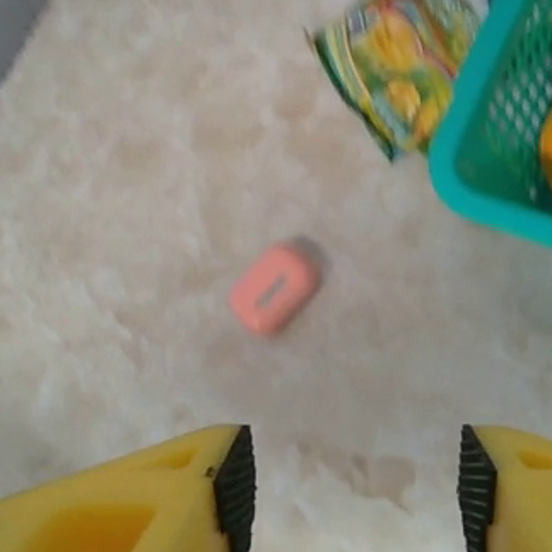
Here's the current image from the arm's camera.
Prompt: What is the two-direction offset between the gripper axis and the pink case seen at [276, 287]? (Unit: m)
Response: It's 0.050 m left and 0.165 m down in the gripper's frame.

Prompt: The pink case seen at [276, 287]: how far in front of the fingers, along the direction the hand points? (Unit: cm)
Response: 29.9 cm along the approach axis.

